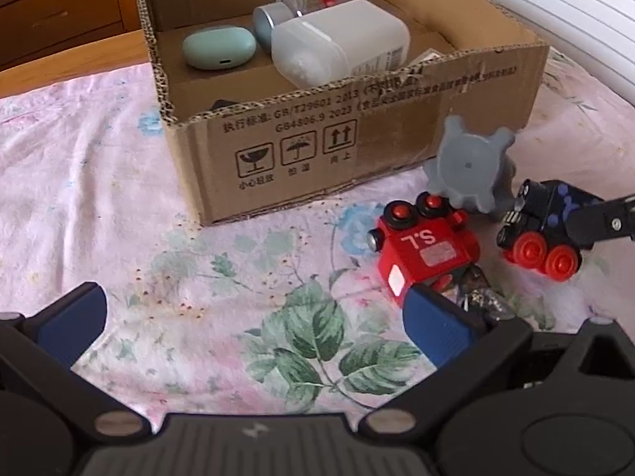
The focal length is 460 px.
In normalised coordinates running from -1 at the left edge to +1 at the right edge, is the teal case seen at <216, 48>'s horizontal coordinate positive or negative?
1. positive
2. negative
2. negative
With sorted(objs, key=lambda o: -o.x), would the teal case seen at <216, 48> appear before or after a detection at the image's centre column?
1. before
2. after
2. after
